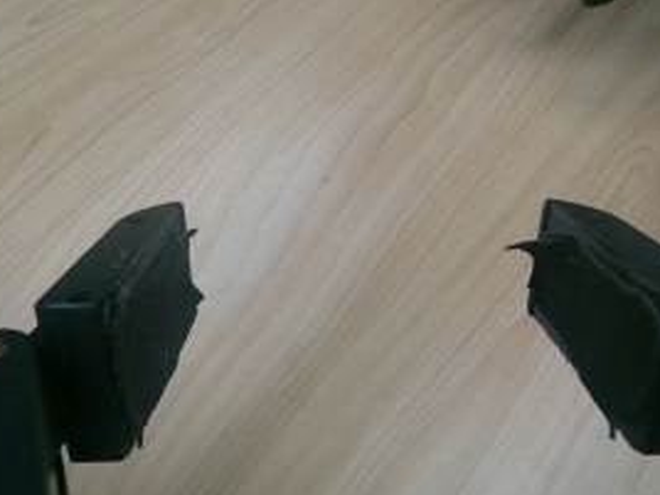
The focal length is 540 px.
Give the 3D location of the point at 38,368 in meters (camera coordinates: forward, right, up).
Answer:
(0.066, -0.036, -0.015)

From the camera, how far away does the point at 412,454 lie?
20.4 cm

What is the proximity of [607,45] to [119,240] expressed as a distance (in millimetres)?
327

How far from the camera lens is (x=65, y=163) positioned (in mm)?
250

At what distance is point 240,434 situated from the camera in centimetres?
20.1

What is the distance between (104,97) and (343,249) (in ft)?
0.48

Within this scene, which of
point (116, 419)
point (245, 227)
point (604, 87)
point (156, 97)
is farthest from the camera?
point (604, 87)

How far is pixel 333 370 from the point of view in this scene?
8.49 inches

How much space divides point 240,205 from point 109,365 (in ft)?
0.59

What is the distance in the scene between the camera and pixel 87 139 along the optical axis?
257 millimetres

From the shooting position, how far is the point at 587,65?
308 mm

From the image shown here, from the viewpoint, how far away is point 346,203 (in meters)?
0.25

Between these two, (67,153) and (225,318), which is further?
(67,153)

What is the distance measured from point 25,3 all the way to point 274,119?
0.524ft

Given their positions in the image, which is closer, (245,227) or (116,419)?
(116,419)

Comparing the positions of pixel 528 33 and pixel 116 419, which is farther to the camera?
pixel 528 33

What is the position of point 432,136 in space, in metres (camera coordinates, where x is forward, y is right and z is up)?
(0.274, 0.052, 0.057)

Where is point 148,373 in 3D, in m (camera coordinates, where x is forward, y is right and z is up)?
(0.082, -0.028, -0.019)

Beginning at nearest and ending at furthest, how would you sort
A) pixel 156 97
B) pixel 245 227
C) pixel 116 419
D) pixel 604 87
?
pixel 116 419 → pixel 245 227 → pixel 156 97 → pixel 604 87

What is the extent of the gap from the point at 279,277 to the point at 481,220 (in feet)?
0.33

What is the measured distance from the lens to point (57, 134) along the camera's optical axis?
0.844 feet

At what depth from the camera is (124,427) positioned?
0.243ft

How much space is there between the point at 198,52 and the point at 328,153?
0.312ft
